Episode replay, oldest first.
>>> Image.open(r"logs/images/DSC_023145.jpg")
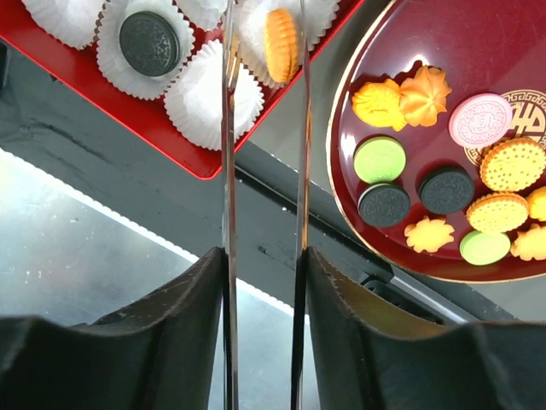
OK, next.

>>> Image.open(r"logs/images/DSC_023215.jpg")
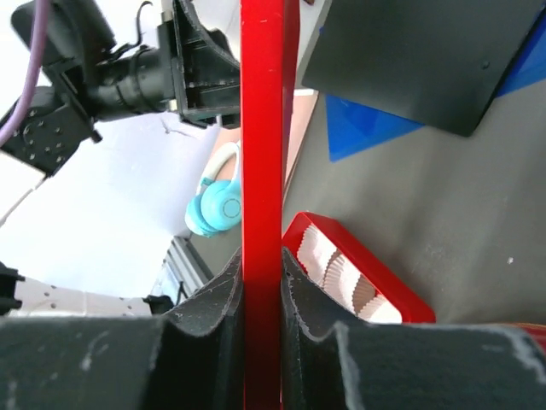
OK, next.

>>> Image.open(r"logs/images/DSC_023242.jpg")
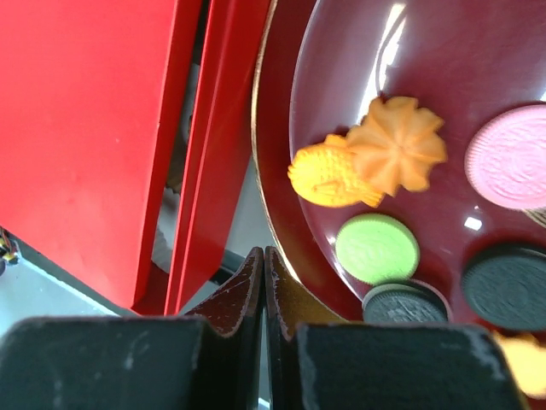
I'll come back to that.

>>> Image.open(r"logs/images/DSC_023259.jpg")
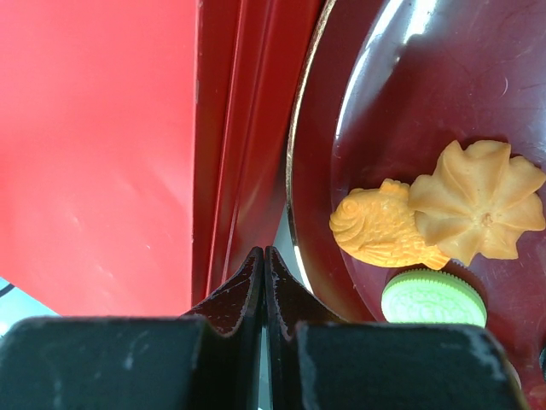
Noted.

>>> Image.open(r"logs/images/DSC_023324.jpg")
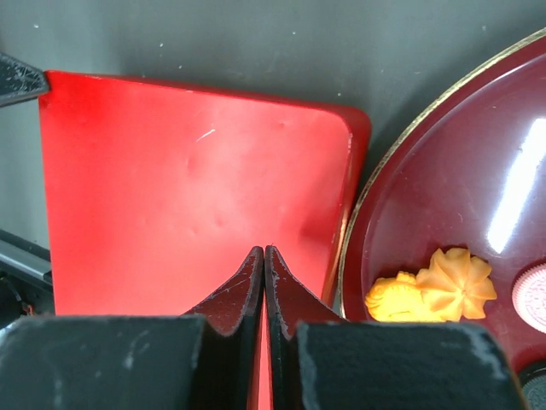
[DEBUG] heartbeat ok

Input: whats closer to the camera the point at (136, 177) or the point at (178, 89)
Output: The point at (178, 89)
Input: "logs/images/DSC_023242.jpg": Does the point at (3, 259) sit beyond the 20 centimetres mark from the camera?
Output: Yep
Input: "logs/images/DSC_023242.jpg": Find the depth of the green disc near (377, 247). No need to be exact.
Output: 18 centimetres
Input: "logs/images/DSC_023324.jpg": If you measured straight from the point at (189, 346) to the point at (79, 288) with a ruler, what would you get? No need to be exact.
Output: 25 centimetres
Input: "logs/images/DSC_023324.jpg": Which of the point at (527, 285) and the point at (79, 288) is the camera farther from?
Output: The point at (79, 288)
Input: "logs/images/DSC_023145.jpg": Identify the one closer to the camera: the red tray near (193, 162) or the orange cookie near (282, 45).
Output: The orange cookie
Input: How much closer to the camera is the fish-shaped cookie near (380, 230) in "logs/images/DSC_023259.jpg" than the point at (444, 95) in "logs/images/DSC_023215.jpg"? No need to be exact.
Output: 25 centimetres
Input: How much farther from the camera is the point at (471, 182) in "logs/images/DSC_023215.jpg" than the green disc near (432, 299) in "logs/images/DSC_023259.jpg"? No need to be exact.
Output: 20 centimetres
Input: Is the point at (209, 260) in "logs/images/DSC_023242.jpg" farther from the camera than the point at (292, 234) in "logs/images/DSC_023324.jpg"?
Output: Yep
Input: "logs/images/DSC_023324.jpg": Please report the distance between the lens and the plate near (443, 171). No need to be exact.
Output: 19 centimetres
